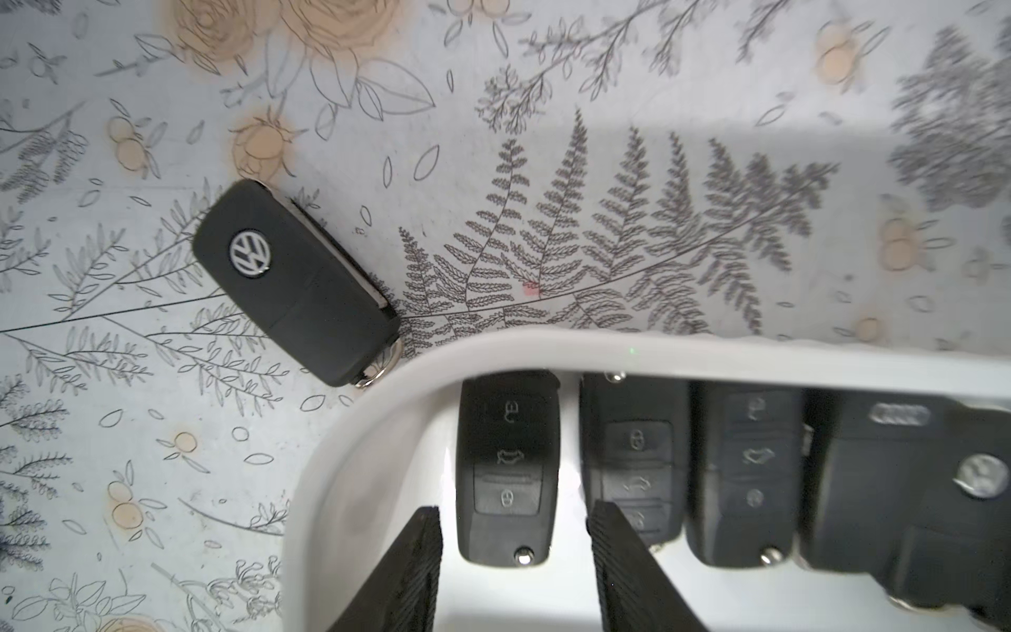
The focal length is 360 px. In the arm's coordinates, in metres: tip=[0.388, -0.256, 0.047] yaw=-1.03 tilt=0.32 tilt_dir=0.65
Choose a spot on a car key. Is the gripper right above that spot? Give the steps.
Car key: at (507, 471)
Where the gripper would land: (513, 481)
Gap right in the image ≈ -0.003 m
Gap up in the image ≈ 0.003 m
Image right, in the arm's axes = (cos(yaw), sin(yaw)) = (cos(-1.03), sin(-1.03)) = (0.515, -0.857)
Image up, in the arm's axes = (-sin(yaw), cos(yaw)) = (0.857, 0.515)
Move = gap right · image right + gap up · image up = -0.003 · (0.515, -0.857) + 0.003 · (0.857, 0.515) = (0.001, 0.004) m
Goal = tip + move = (0.388, -0.256) + (0.001, 0.004) = (0.389, -0.252) m
Length of the move = √(0.001² + 0.004²) = 0.004 m
Lined up (within 0.02 m)? 0.004 < 0.02, so yes
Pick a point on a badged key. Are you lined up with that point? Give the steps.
Badged key: at (296, 283)
Where the gripper would land: (513, 481)
Gap right in the image ≈ -0.066 m
Gap up in the image ≈ 0.059 m
Image right, in the arm's axes = (cos(yaw), sin(yaw)) = (cos(-1.03), sin(-1.03)) = (0.515, -0.857)
Image up, in the arm's axes = (-sin(yaw), cos(yaw)) = (0.857, 0.515)
Move = gap right · image right + gap up · image up = -0.066 · (0.515, -0.857) + 0.059 · (0.857, 0.515) = (0.017, 0.087) m
Goal = tip + move = (0.388, -0.256) + (0.017, 0.087) = (0.405, -0.169) m
Length of the move = √(0.017² + 0.087²) = 0.089 m
Lined up (within 0.02 m)? 0.089 ≥ 0.02, so no
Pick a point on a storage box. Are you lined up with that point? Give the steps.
Storage box: at (350, 437)
Where the gripper would land: (513, 481)
Gap right in the image ≈ -0.028 m
Gap up in the image ≈ 0.035 m
Image right, in the arm's axes = (cos(yaw), sin(yaw)) = (cos(-1.03), sin(-1.03)) = (0.515, -0.857)
Image up, in the arm's axes = (-sin(yaw), cos(yaw)) = (0.857, 0.515)
Move = gap right · image right + gap up · image up = -0.028 · (0.515, -0.857) + 0.035 · (0.857, 0.515) = (0.016, 0.042) m
Goal = tip + move = (0.388, -0.256) + (0.016, 0.042) = (0.404, -0.214) m
Length of the move = √(0.016² + 0.042²) = 0.045 m
Lined up (within 0.02 m)? 0.045 ≥ 0.02, so no
